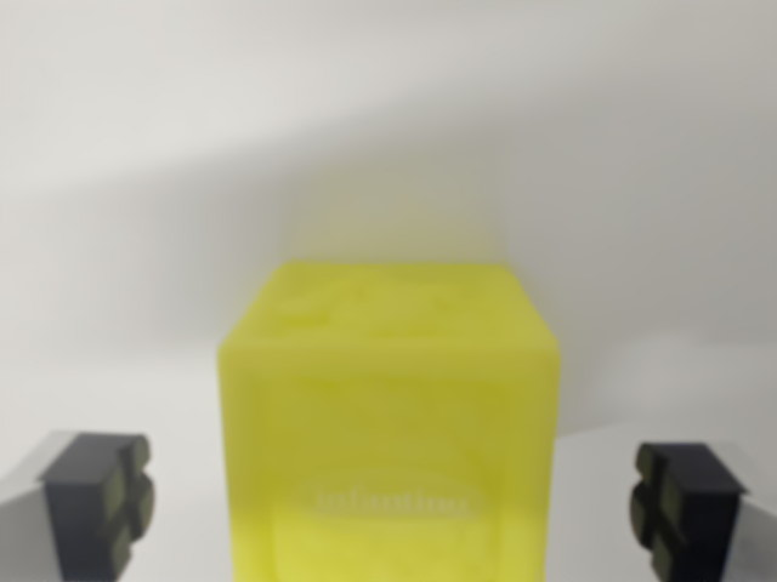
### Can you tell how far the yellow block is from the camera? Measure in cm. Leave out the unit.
10.1

